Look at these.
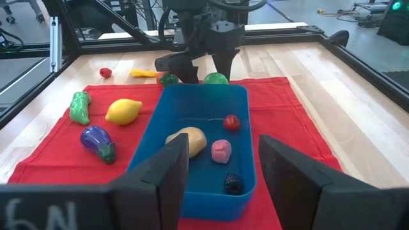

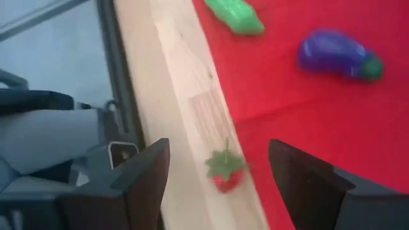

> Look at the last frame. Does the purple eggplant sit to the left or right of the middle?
Right
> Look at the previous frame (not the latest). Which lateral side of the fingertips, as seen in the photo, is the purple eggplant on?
Left
